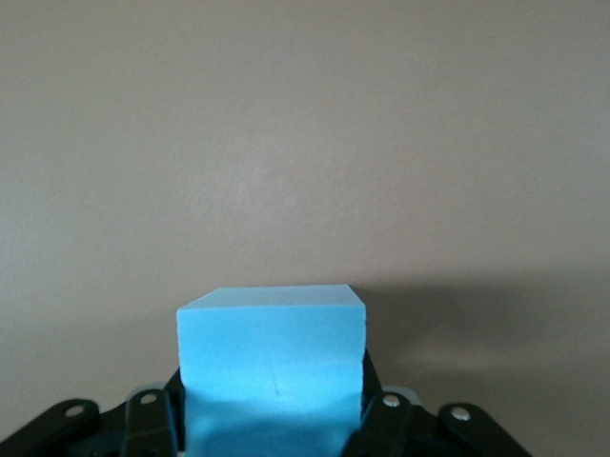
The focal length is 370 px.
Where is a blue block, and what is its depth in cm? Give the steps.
Position in the image: (272, 356)
Edge pixels: (181, 370), (361, 370)
Apparent size = 361 − 181 = 180 px
True size ≈ 5.8 cm
Depth = focal length × true size / apparent size = 370 × 5.8 / 180 = 11.9 cm
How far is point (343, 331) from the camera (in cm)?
11.8
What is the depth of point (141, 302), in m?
0.193
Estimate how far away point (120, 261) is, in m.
0.195
